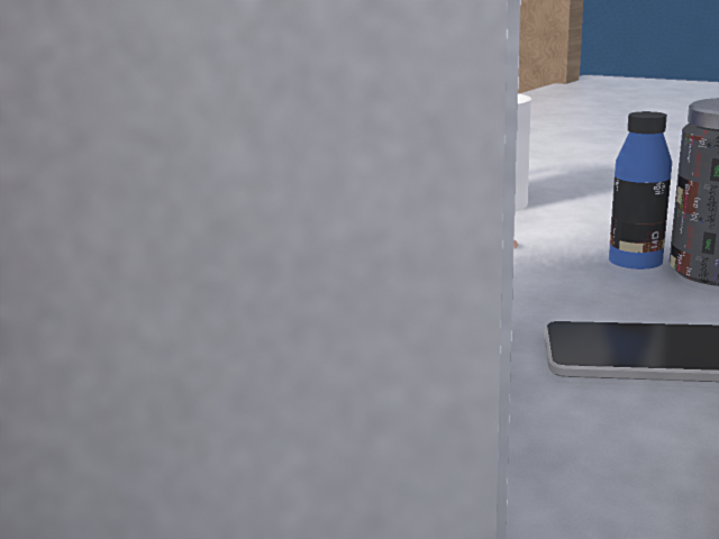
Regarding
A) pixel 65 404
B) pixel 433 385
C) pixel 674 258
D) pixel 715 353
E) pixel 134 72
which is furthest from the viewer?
pixel 674 258

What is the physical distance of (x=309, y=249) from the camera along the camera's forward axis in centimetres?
26.6

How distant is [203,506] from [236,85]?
16.3 centimetres

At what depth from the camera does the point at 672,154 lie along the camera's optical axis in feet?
3.48

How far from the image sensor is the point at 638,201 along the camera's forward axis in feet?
2.18

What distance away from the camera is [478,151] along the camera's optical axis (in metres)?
0.24

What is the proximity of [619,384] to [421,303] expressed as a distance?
28.4 cm

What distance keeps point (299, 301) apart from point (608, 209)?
0.64 m

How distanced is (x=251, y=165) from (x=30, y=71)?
3.07 inches

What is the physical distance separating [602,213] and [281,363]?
2.042ft

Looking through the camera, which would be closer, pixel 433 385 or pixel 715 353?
pixel 433 385

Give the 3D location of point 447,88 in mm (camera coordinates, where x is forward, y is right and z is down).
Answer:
(239, 26, -54)

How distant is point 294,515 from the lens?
12.08 inches

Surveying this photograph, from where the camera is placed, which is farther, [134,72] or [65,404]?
[65,404]

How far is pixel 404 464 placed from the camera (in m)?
0.29

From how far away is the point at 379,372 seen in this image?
0.28 meters

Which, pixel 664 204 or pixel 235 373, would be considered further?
pixel 664 204

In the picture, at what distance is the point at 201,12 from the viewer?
245 mm

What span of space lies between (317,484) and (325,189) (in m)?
0.11

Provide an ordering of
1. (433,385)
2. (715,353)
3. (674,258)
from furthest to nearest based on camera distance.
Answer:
(674,258), (715,353), (433,385)

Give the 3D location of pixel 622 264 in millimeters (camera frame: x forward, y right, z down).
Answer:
(689, 225, -4)

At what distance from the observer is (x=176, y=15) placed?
0.25m

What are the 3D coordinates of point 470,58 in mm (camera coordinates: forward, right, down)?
(235, 32, -61)
